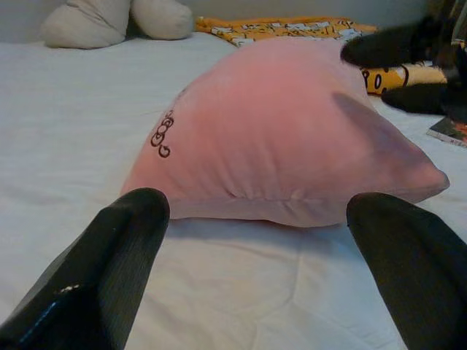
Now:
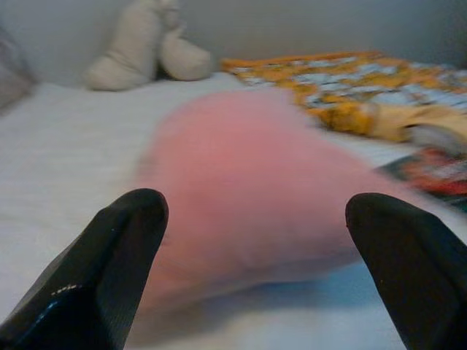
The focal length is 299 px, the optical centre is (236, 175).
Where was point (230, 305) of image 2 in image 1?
hidden
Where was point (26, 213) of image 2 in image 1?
[80, 193]
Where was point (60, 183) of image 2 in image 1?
[97, 155]
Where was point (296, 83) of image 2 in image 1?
hidden
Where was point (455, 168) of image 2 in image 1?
out of view
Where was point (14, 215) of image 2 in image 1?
[65, 196]
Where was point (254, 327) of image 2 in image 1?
hidden
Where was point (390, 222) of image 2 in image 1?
on the gripper
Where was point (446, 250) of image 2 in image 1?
on the gripper
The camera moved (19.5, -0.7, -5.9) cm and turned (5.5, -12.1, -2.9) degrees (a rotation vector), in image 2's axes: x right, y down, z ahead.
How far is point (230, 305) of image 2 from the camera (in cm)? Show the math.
Match in image 1: hidden, so can't triangulate
Estimated depth ≈ 28.9 cm
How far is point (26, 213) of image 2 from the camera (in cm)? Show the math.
Match in image 1: (80, 193)
Lens distortion: small
Corrected for the turn = (80, 193) rotated by (-5.5, 12.1, 2.9) degrees = (151, 214)
Disparity in x = 151 − 26 = 125 px
Pixels from centre = 151 − 236 = -85 px
Depth = (focal length × move right − pixels from centre × move ahead) / disparity = (299 × 19.5 − (-85) × (-5.9)) / 125 = (5830.5 − 501.5) / 125 = 5329 / 125 = 42.6 cm
